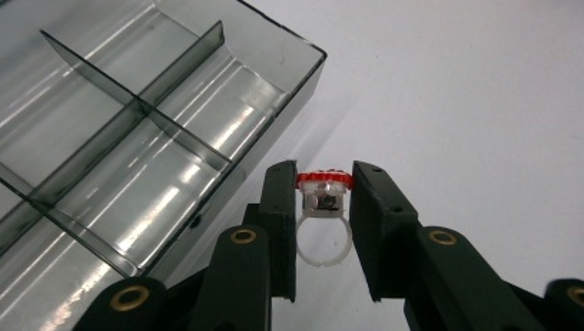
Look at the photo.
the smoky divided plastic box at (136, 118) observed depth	15 cm
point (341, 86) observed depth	19 cm
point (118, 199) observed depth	15 cm
